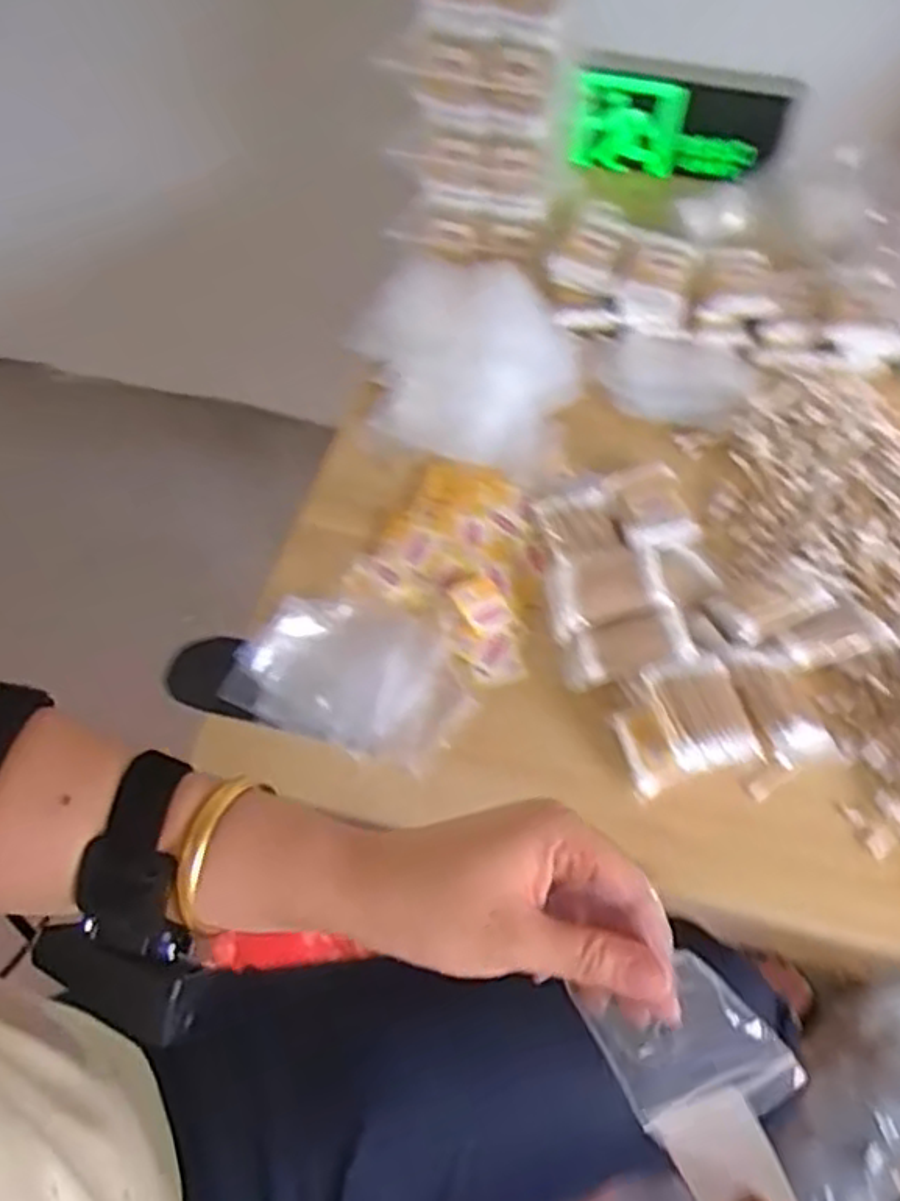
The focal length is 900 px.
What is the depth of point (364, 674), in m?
0.632
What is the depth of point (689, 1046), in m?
0.327
